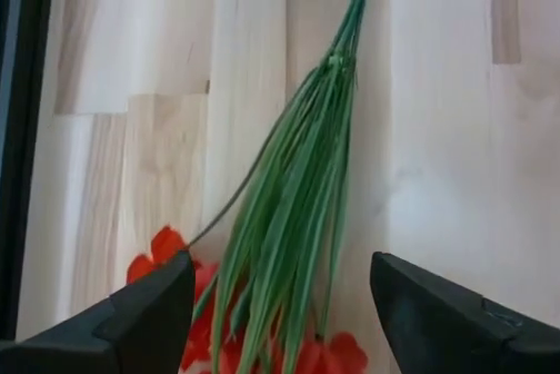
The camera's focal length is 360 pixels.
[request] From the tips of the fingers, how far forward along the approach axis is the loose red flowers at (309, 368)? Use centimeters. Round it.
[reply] 1cm from the fingertips.
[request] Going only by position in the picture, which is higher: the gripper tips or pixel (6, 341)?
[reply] The gripper tips are higher in the picture.
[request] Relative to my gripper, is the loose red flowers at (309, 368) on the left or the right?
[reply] Confirmed: right.
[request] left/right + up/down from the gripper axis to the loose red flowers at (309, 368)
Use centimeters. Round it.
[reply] It's 1cm right and 5cm down in the gripper's frame.
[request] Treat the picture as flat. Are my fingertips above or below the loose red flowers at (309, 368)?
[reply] The fingertips appear above the loose red flowers at (309, 368) in the picture.
